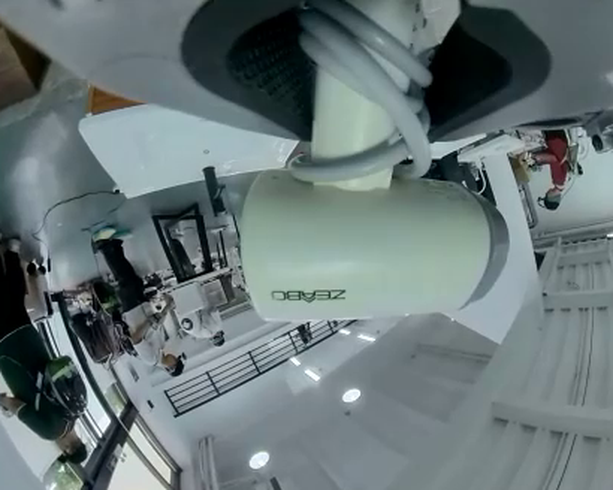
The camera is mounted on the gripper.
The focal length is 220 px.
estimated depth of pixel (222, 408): 547 cm
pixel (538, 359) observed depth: 127 cm
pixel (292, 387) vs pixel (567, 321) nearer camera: pixel (567, 321)
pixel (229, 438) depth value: 518 cm
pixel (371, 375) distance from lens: 668 cm
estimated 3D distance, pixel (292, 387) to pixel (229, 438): 237 cm
